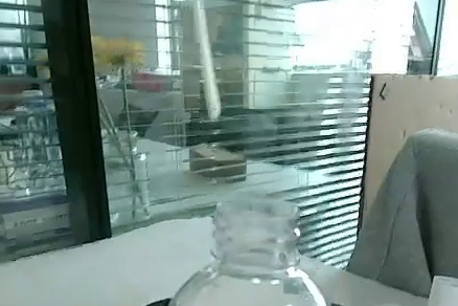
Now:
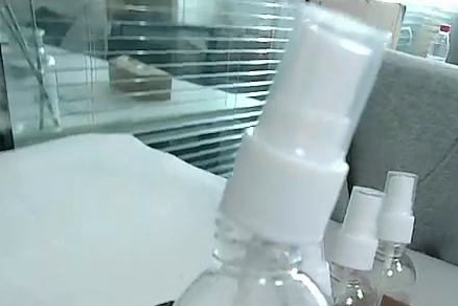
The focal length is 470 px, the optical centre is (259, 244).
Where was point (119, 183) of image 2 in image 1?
[202, 266]
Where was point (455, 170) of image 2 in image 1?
out of view
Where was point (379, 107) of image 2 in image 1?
[452, 187]
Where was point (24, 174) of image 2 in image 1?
[119, 260]
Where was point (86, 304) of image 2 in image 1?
out of view
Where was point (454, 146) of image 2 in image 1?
out of view
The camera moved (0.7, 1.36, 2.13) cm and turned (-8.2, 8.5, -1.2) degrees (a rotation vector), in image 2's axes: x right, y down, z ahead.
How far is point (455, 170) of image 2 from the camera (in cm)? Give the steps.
In image 1: out of view, so can't triangulate
Estimated depth: about 48.0 cm
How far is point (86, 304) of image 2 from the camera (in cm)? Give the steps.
In image 1: out of view, so can't triangulate
Estimated depth: about 39.0 cm
